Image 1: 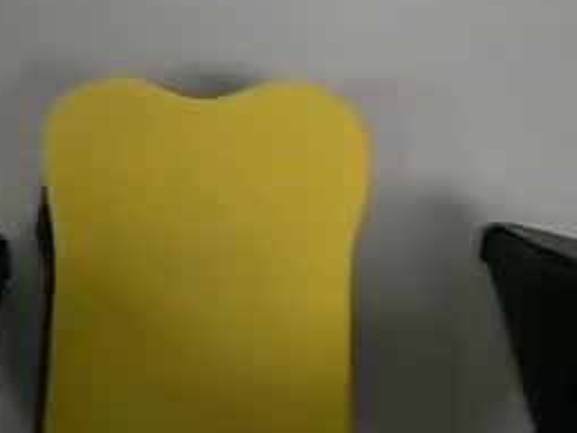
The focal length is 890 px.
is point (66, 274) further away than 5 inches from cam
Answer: no
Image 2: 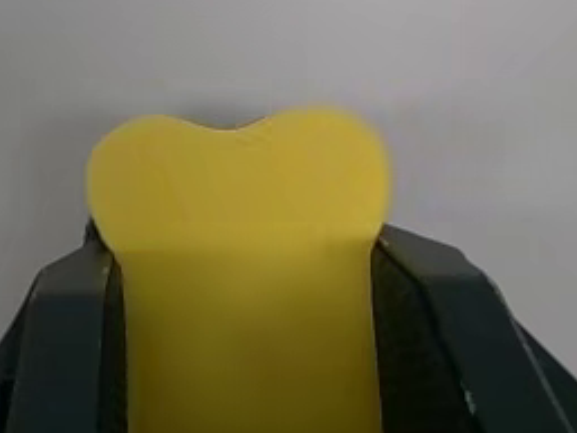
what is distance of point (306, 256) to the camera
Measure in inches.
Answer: 3.6 inches
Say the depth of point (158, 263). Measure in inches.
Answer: 3.5 inches
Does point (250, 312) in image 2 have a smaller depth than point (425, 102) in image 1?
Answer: yes
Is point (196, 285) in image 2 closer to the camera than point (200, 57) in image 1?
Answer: yes
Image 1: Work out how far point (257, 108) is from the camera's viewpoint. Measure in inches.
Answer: 3.8 inches
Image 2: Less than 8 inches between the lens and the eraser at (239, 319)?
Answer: yes
